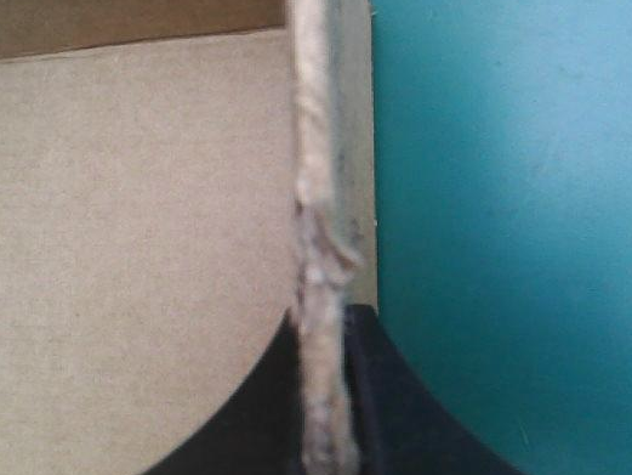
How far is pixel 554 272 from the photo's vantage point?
151mm

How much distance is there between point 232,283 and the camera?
183 mm

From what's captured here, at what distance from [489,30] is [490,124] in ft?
0.083

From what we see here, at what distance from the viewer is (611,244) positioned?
0.478 ft

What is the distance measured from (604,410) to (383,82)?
101 mm

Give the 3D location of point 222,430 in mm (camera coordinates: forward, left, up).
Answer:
(77, 12, -24)

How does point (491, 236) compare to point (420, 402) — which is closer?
point (420, 402)

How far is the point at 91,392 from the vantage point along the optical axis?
0.656 feet

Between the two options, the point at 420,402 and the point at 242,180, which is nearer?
the point at 420,402

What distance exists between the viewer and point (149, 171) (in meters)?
0.189

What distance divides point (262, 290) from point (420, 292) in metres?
0.047

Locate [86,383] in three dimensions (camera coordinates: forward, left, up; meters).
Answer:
(0.200, 0.074, -0.047)

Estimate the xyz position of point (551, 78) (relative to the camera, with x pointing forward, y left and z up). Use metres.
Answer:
(0.150, -0.060, 0.041)

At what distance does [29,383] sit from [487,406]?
147 millimetres

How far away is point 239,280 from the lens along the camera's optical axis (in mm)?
182

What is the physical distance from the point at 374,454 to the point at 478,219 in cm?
9.8

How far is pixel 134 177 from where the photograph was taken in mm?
190

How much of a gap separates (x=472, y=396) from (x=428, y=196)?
0.053m

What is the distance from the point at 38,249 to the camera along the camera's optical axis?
203 mm

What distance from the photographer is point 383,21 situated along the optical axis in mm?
168
